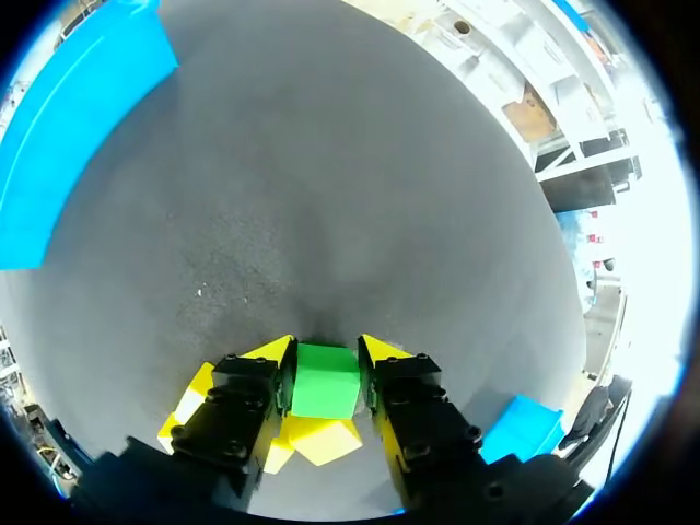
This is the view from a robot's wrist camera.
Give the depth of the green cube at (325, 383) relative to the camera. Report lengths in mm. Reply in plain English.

The depth of the green cube at (325, 383) is 92 mm.

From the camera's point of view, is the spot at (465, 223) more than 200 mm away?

No

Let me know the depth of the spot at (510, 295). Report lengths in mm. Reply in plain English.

The spot at (510, 295) has a depth from the camera of 138 mm.

